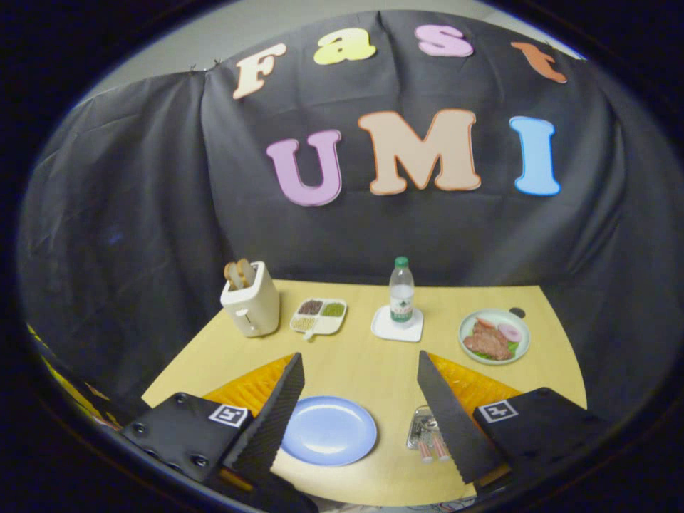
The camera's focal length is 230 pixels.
Report the depth value at the light wooden table at (365, 363). Answer in m. -> 0.504 m
quick q: the spot at (244, 306) farther from cam than the spot at (220, 214)? True or false? -> false
How far back from the lens is the green cap at (401, 261) in m? -> 0.512 m
How far is it from the spot at (346, 341) over to the light wooden table at (365, 363) in m? -> 0.100 m
Can you see whether the spot at (243, 318) or the spot at (505, 285) is farther from the camera? -> the spot at (505, 285)
